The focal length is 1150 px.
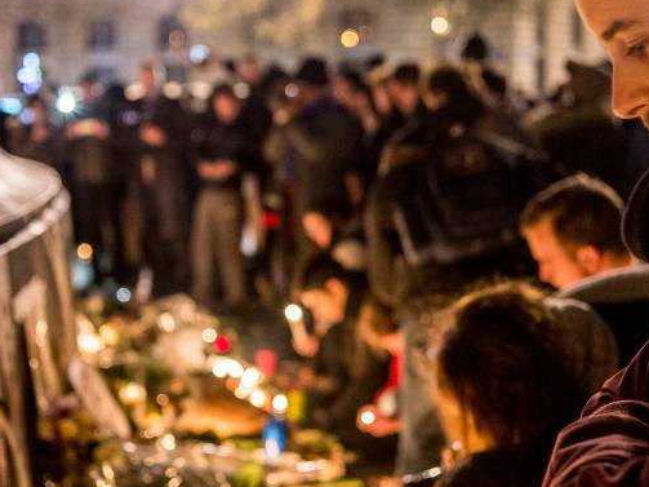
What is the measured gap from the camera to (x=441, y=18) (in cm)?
4340

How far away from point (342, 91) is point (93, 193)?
335 centimetres

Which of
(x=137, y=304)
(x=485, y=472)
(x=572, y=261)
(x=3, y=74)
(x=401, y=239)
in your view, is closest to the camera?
(x=485, y=472)

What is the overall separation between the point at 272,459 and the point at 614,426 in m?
3.90

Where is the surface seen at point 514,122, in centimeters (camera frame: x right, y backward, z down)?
(144, -878, -92)

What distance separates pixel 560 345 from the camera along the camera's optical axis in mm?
2958

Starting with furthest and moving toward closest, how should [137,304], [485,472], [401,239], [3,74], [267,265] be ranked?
[3,74], [267,265], [137,304], [401,239], [485,472]

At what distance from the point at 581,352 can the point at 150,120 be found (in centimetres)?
973

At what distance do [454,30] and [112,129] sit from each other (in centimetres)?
3270

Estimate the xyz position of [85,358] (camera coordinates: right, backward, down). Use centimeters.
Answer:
(-132, -637, 64)

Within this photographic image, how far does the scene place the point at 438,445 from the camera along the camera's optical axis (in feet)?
17.1

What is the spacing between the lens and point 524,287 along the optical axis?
321 centimetres

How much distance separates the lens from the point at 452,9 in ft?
138

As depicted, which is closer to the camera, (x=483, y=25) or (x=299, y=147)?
(x=299, y=147)

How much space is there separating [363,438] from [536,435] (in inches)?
145

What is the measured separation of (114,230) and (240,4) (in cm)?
3026

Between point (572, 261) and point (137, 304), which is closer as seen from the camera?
point (572, 261)

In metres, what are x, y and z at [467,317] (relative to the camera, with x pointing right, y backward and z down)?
(0.37, -2.97, 0.19)

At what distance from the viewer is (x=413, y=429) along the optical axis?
5.31 metres

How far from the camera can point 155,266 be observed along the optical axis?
1254 centimetres

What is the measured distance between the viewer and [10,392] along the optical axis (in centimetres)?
369

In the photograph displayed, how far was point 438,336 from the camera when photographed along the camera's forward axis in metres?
3.08

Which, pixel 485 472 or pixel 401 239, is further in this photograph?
pixel 401 239
